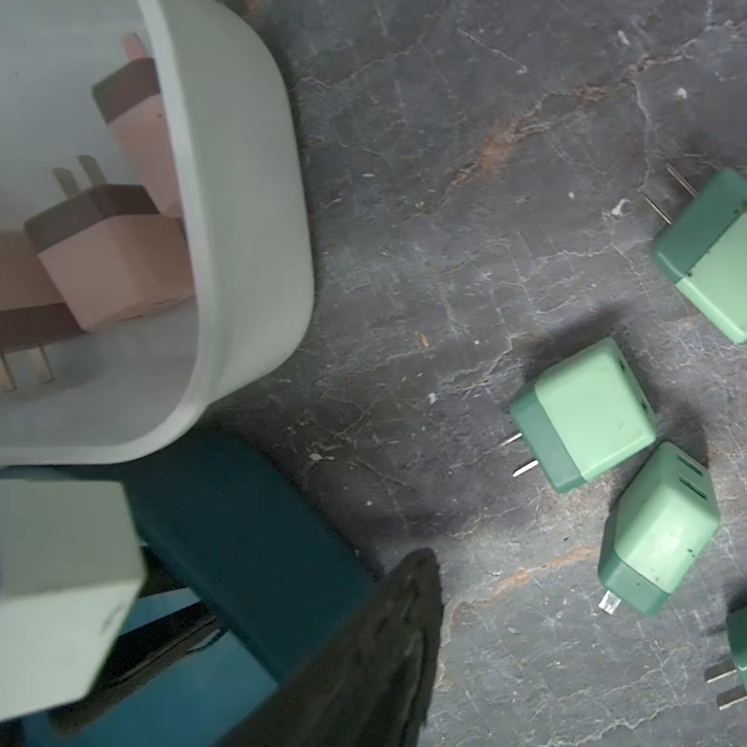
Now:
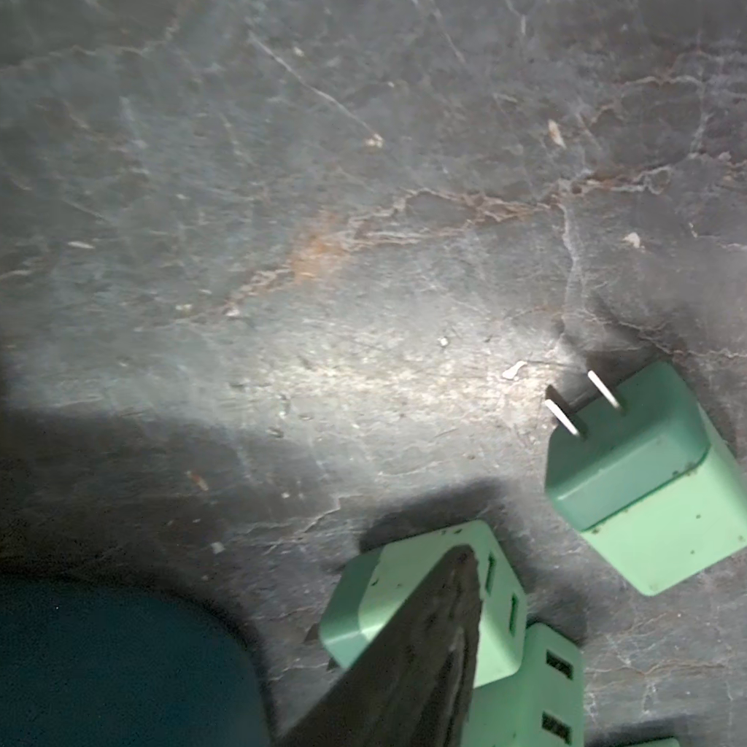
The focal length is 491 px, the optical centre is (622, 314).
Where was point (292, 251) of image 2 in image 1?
[479, 151]
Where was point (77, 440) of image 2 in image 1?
[354, 317]
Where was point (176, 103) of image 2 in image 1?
[421, 76]
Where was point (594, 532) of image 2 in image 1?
[689, 276]
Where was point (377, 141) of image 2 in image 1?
[524, 69]
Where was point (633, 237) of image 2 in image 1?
[681, 91]
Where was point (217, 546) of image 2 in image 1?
[432, 396]
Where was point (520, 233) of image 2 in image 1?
[610, 106]
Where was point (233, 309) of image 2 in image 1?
[446, 199]
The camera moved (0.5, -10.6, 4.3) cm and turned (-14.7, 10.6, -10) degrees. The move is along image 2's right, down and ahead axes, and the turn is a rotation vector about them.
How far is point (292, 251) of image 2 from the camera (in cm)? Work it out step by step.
Match in image 1: (479, 151)
Lens distortion: small, but non-square pixels can throw off triangulation
Depth by eye ≈ 12.0 cm
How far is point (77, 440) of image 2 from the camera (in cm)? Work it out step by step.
Match in image 1: (354, 317)
Lens distortion: small
Without the rotation = (354, 317) rotated by (14.7, -10.6, 10) degrees = (220, 115)
Parallax in y = 115 - 440 = -325 px
Pixels from centre = 115 - 314 = -199 px
Depth = (focal length · move down - pixels from centre · move ahead) / parallax = (491 · (-10.6) - (-199) · 4.3) / (-325) = (-5204.6 - (-855.7)) / (-325) = -4348.9 / (-325) = 13.4 cm
